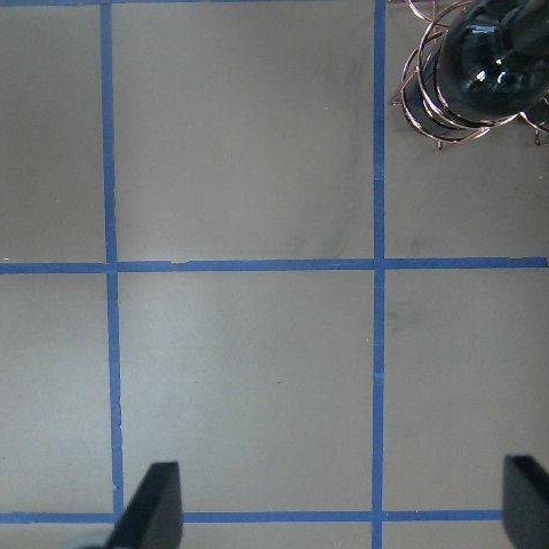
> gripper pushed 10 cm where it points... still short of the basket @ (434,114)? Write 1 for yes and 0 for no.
1
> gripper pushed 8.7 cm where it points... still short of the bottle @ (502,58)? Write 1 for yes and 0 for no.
1
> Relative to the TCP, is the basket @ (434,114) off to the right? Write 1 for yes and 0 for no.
1
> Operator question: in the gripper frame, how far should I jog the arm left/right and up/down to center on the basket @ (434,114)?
It's 8.6 cm to the right and 15.4 cm up.
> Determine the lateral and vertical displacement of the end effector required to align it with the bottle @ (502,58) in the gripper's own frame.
Aligning the claw with the bottle @ (502,58) in the tool frame takes 10.0 cm to the right and 16.5 cm up.
